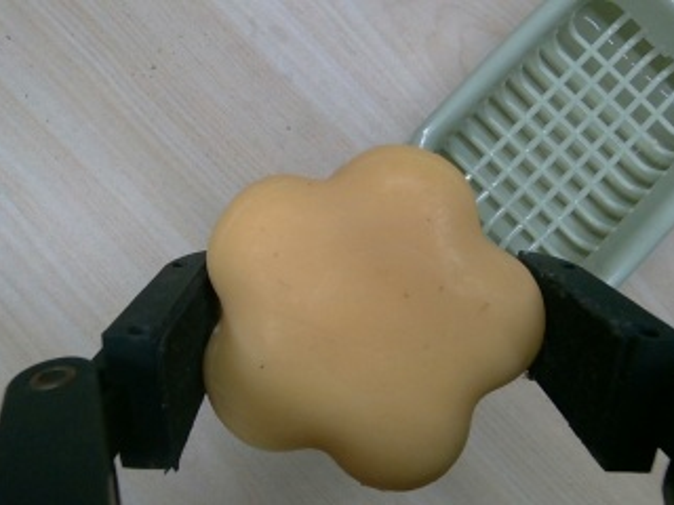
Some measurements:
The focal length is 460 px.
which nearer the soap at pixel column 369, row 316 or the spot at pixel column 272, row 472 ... the soap at pixel column 369, row 316
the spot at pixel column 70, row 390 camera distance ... 0.061 metres
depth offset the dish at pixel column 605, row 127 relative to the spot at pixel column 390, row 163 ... 0.099 metres
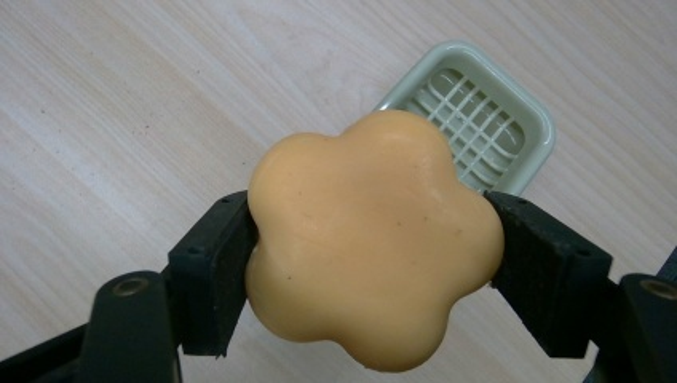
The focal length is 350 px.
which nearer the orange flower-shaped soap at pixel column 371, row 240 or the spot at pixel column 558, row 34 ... the orange flower-shaped soap at pixel column 371, row 240
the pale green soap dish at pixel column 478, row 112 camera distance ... 0.199 metres
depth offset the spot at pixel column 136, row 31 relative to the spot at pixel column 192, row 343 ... 0.132 metres
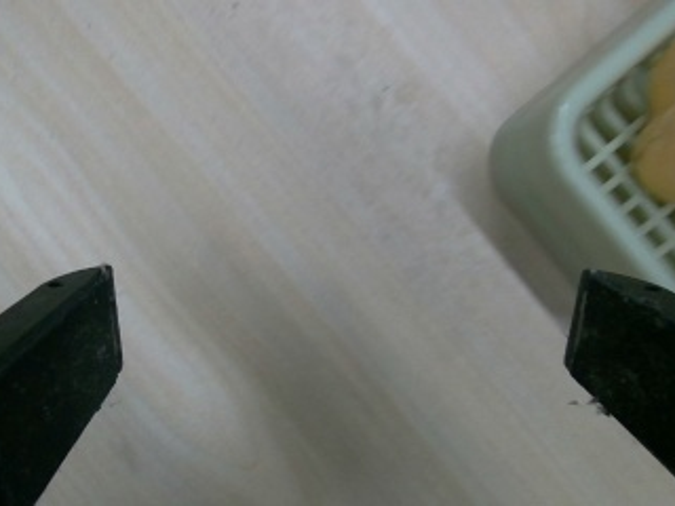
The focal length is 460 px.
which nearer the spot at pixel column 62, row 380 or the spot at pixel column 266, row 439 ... the spot at pixel column 62, row 380
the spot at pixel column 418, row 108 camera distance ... 0.160 metres
